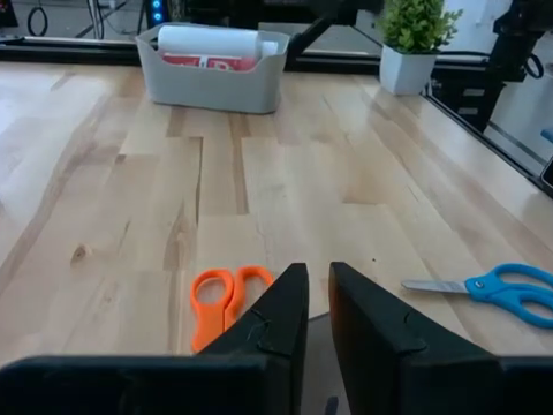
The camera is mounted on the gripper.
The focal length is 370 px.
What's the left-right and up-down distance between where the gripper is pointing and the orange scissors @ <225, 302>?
4.9 cm left; 8.0 cm down
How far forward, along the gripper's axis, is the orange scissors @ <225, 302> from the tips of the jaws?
~10.7 cm
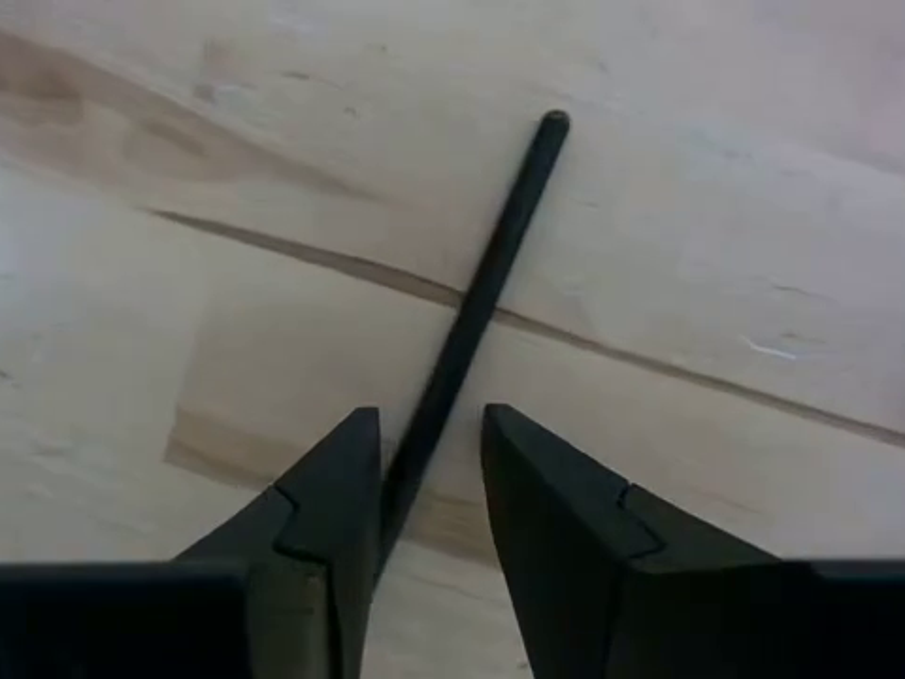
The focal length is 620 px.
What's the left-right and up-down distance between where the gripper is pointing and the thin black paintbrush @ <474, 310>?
0.5 cm right; 2.3 cm up
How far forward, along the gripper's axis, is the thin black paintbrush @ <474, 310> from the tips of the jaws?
~0.7 cm
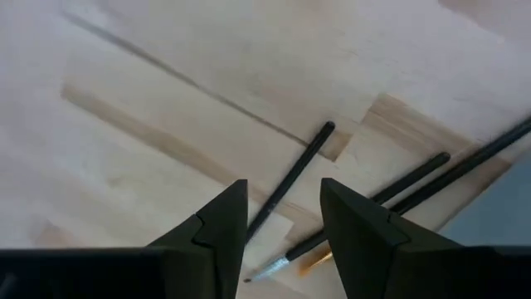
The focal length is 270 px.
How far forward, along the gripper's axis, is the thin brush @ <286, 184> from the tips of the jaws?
~4.2 cm
